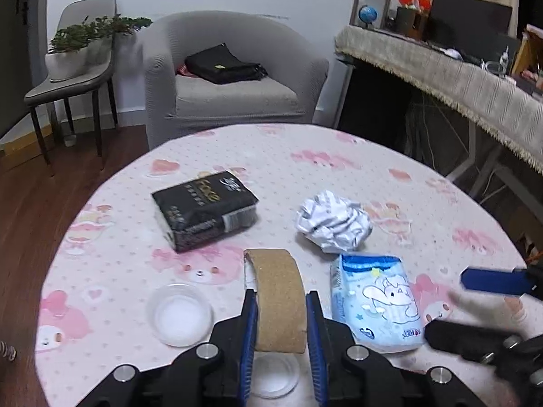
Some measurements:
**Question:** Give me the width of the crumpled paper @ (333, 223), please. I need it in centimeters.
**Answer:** 5.2 cm.

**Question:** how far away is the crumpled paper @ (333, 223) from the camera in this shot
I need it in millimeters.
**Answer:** 199 mm.

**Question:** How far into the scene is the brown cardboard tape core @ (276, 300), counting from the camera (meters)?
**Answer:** 0.113 m.

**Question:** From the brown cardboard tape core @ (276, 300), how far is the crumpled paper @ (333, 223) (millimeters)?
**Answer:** 100 mm.

